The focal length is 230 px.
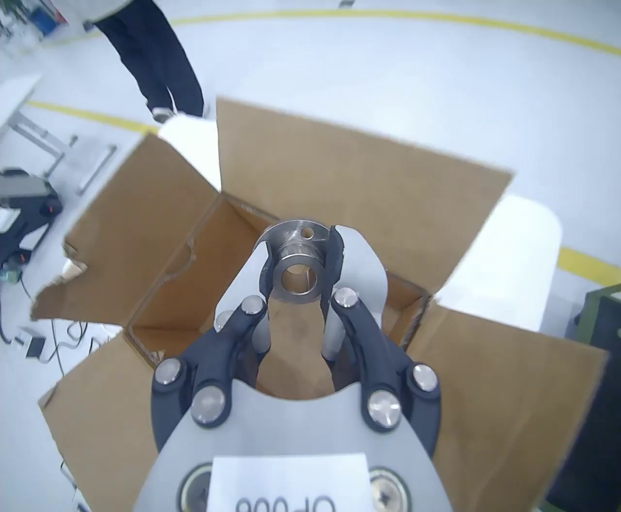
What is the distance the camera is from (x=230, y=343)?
0.244 ft

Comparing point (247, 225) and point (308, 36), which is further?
point (308, 36)

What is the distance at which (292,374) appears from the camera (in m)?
0.373

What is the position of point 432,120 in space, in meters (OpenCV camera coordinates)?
(0.687, -0.684, 1.182)

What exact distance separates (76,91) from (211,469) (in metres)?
3.750

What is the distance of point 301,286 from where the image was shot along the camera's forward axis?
14.0 centimetres

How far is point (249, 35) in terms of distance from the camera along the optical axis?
189.3cm

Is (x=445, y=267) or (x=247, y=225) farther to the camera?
(x=247, y=225)

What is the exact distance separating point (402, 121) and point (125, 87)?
252.3cm

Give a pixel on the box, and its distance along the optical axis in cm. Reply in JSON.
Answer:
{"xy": [339, 165], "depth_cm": 21.6}

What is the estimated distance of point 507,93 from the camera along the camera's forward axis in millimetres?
1122

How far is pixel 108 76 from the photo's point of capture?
7.324 feet

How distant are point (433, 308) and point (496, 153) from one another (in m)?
1.245

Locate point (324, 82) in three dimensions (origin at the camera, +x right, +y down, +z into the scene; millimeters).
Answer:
(141, -1100, 1482)

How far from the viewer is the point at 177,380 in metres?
0.066

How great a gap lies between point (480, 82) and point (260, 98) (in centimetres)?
134.6

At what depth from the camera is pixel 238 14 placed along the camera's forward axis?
6.814 feet

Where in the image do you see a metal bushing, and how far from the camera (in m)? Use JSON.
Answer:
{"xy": [296, 277], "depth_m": 0.143}

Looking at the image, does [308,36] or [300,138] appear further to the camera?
[308,36]
